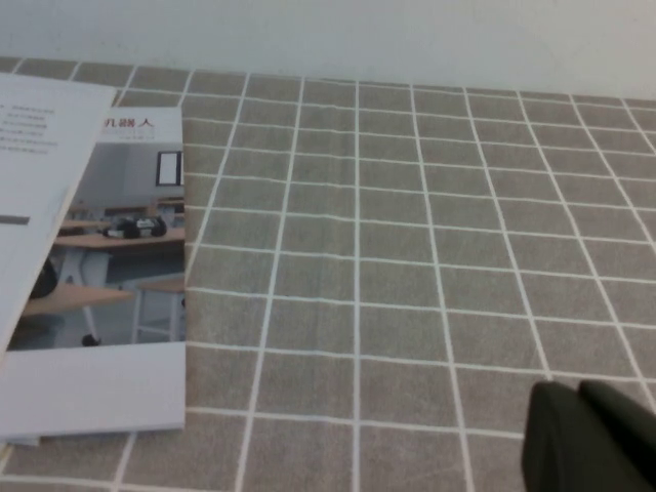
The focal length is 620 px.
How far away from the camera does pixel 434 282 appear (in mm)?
374

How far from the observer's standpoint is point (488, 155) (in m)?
0.495

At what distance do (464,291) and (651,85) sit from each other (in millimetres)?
359

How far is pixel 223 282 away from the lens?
35.4cm

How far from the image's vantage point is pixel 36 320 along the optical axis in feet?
1.017

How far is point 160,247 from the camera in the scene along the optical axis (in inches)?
14.32

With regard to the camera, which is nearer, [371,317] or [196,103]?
[371,317]

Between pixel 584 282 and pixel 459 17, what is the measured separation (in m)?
0.275

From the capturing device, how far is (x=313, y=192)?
0.433m

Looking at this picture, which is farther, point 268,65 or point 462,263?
point 268,65

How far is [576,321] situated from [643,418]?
27.9 cm

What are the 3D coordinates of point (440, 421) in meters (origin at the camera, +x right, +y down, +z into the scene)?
(0.054, 0.077, 0.298)

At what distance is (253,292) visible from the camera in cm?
35.0

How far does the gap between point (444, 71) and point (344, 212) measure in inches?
9.09

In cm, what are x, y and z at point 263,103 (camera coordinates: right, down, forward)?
(-5.2, -13.2, 52.4)

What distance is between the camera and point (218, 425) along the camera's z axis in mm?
283

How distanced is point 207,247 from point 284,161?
0.113m

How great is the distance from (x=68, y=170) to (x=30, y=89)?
119 mm

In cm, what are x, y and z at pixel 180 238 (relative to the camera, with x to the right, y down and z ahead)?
(-8.7, -1.3, 37.2)

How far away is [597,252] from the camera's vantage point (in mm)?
413

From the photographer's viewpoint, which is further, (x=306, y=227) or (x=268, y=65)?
(x=268, y=65)
